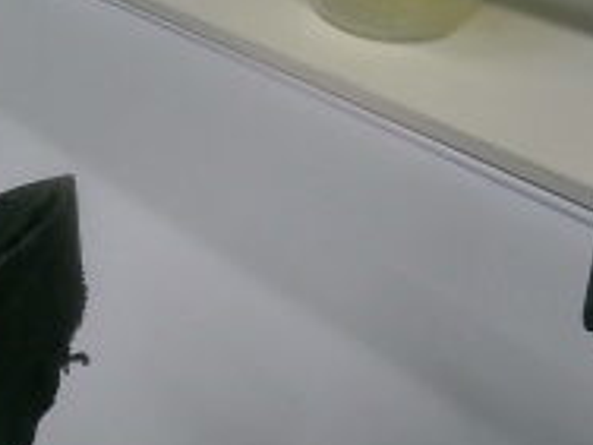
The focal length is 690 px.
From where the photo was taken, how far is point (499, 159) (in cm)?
23.9

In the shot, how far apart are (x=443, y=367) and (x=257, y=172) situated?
99 mm

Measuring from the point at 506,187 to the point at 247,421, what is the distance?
0.397 ft

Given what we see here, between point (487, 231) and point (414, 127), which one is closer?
point (487, 231)

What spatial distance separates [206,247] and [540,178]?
115 mm

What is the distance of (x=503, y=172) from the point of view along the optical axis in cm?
24.1

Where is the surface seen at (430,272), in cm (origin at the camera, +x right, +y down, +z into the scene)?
(4.2, 1.6, 22.1)

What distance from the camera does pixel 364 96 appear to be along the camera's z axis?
0.26 m

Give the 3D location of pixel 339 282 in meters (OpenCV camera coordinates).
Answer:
(0.013, 0.019, 0.220)

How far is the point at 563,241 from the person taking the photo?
0.743 feet

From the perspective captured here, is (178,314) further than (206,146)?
No

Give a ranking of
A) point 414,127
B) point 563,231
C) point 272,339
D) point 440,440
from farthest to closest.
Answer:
point 414,127 → point 563,231 → point 272,339 → point 440,440

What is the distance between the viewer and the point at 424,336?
206 mm

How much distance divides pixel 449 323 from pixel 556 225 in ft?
0.18

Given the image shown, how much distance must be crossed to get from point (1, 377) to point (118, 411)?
12.8 cm

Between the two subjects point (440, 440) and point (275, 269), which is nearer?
point (440, 440)

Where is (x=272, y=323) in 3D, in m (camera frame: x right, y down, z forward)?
(-0.007, 0.031, 0.212)

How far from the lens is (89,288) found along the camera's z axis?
0.731ft

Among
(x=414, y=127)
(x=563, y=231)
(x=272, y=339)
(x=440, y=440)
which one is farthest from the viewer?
(x=414, y=127)

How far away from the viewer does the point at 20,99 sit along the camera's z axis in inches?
11.42

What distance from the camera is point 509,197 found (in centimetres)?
24.0

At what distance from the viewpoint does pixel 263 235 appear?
0.23 metres

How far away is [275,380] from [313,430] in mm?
18
